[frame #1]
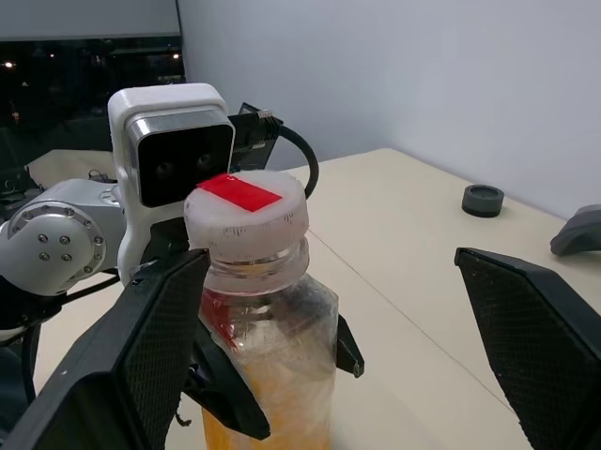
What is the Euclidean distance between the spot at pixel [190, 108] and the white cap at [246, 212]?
~7.0 centimetres
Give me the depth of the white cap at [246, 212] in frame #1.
~11.9 centimetres
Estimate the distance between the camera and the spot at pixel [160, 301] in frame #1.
~7.0 centimetres
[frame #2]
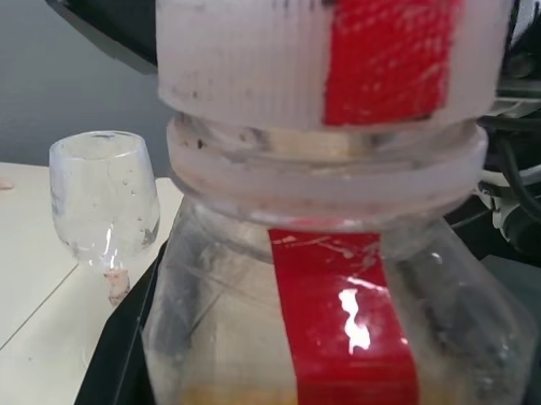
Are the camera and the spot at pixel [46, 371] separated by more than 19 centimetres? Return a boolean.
true
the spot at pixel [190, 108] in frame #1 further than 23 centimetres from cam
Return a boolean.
false
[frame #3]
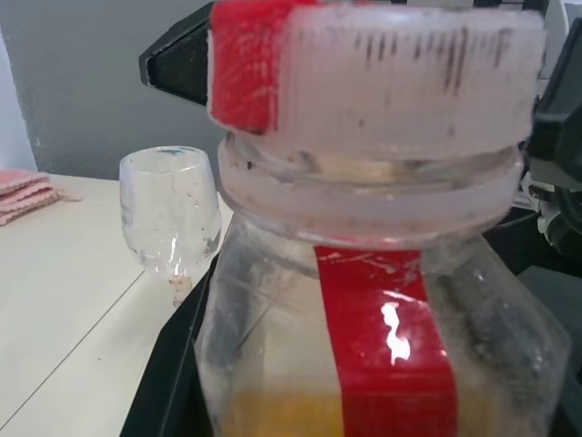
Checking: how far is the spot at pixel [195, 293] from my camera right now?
~7.9 centimetres
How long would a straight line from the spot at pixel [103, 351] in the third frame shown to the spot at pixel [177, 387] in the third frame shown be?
~33.3 centimetres
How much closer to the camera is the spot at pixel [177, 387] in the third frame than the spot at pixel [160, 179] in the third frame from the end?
10.1 centimetres
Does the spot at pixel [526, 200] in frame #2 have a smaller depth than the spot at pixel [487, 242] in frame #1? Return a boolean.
true
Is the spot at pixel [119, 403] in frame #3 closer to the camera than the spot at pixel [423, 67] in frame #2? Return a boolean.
false
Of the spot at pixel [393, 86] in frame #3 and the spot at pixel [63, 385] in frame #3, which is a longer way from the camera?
the spot at pixel [63, 385] in frame #3
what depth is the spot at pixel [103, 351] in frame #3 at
~34.9 centimetres
